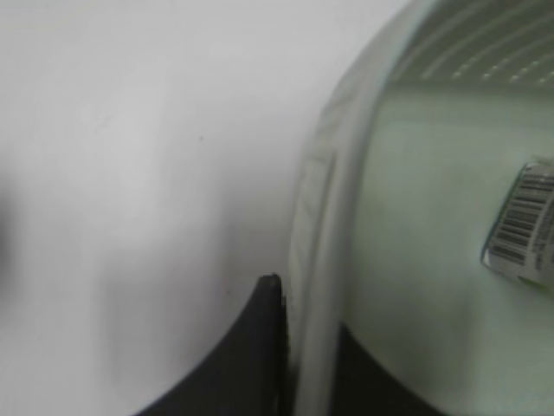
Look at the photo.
Q: What distance separates the point at [455, 150] from the point at [14, 110]? (Unit: millimetres)
A: Estimated: 199 mm.
Q: 100 mm — is the point at [14, 110] closer than that to the camera? True or false?
A: false
Q: Camera distance of the point at [455, 150]? (Unit: millimetres)
A: It's about 198 mm away.
Q: What is the depth value of the point at [456, 90]? (Unit: millimetres)
A: The camera is 195 mm from the point at [456, 90].
Q: How far would I have to move to get from the point at [451, 230] to the point at [456, 90] in a straight line? (Unit: millimetres)
A: Roughly 65 mm.
Q: How far does the point at [451, 230] lie from the point of view of this shot? (Unit: millimetres)
A: Somewhere near 201 mm.
Q: Quick one: depth of the point at [86, 240]? (Unit: millimetres)
A: The point at [86, 240] sits about 192 mm away.
